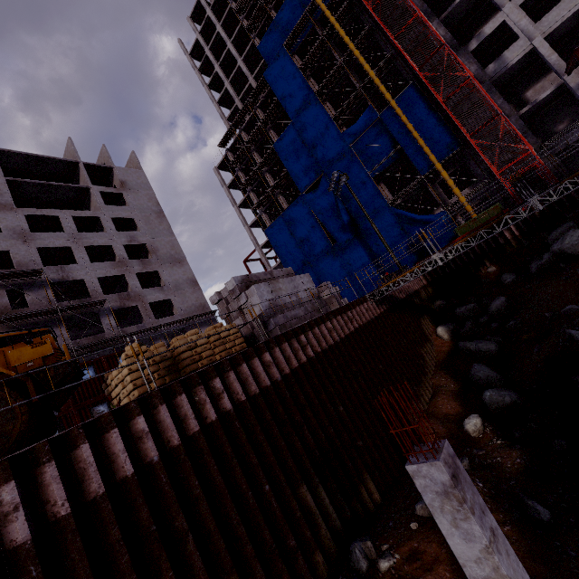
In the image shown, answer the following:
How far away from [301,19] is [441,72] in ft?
58.8

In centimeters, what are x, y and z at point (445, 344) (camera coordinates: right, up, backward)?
(1018, -357, -1889)

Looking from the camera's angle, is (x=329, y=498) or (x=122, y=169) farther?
(x=122, y=169)

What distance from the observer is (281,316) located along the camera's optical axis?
1148 cm

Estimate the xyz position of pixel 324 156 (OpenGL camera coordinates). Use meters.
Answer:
(4.15, 15.89, -34.47)

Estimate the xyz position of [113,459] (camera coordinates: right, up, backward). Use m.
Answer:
(-3.32, -3.20, -5.46)

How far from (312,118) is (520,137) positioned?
21143 mm

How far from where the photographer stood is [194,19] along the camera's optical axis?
173ft

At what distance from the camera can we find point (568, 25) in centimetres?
2384

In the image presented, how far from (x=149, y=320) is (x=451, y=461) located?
3296 centimetres

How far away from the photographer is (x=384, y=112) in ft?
97.8

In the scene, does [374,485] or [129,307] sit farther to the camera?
[129,307]

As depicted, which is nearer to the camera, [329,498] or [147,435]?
[147,435]

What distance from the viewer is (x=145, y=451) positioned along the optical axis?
5824mm

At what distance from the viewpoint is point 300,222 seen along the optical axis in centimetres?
3791

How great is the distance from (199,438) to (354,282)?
30168mm

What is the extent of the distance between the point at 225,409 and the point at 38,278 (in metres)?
29.4

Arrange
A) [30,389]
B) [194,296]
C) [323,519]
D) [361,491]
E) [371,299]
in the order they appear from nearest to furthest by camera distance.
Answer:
[30,389], [323,519], [361,491], [371,299], [194,296]

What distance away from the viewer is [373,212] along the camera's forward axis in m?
32.1

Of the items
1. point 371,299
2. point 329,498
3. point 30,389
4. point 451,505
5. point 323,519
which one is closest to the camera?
point 451,505

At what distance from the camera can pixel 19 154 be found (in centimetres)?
3200

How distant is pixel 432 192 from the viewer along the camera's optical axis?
2988 centimetres

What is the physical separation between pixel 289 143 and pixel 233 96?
20.2m
